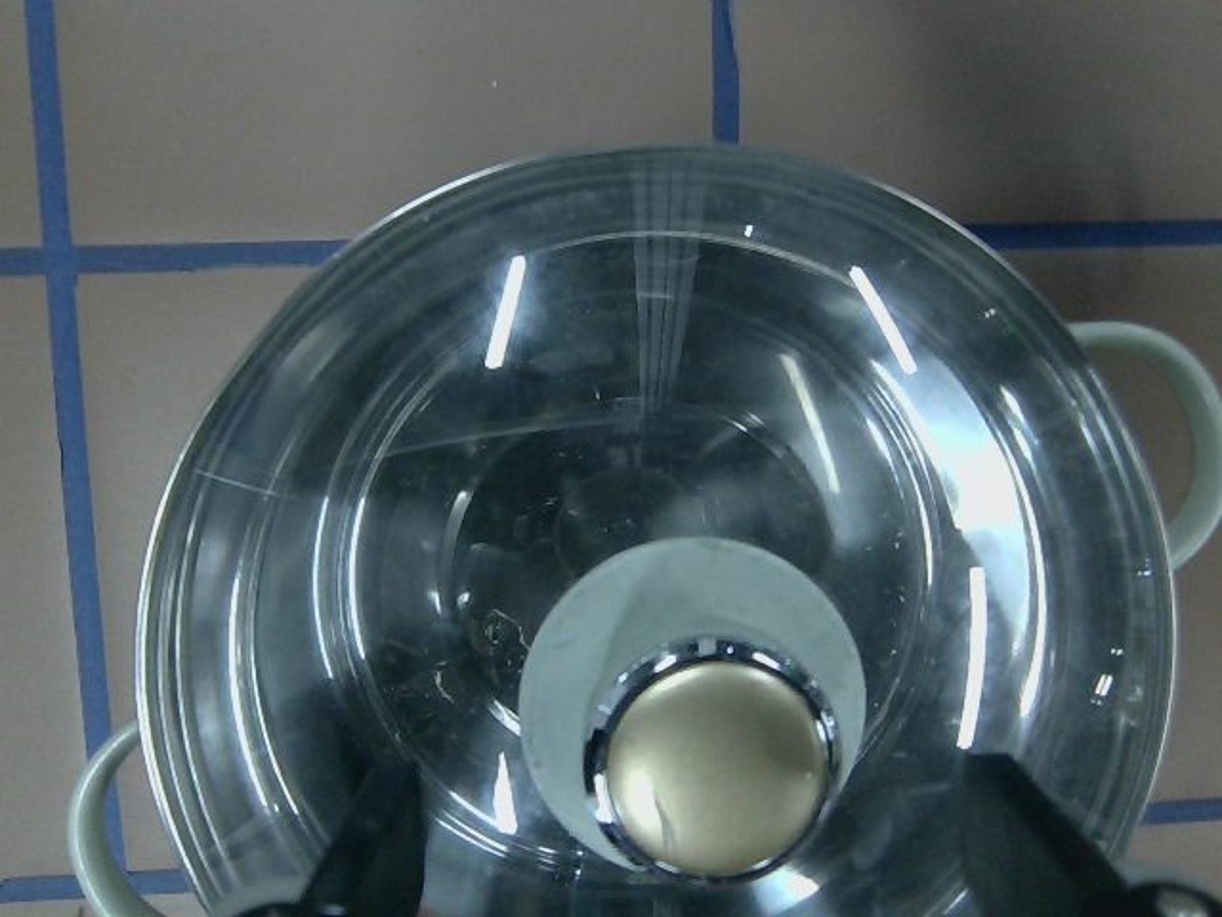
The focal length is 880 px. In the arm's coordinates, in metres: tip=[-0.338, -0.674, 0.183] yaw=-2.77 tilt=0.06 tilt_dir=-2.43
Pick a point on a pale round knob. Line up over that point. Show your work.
Pale round knob: at (715, 772)
Where the gripper would land: (684, 778)
Gap right in the picture ≈ 0.003 m
Gap up in the picture ≈ 0.007 m
Picture right, in the arm's axes = (cos(yaw), sin(yaw)) = (cos(-2.77), sin(-2.77)) = (-0.932, -0.363)
Picture up, in the arm's axes = (-sin(yaw), cos(yaw)) = (0.363, -0.932)
Move = gap right × picture right + gap up × picture up = 0.003 × (-0.932, -0.363) + 0.007 × (0.363, -0.932) = (0.000, -0.008) m
New position = tip + move = (-0.338, -0.674) + (0.000, -0.008) = (-0.338, -0.682) m
Length of the move = √(0.000² + (-0.008)²) = 0.008 m
Lined up to begin with (within 0.02 m)? 0.008 < 0.02, so yes
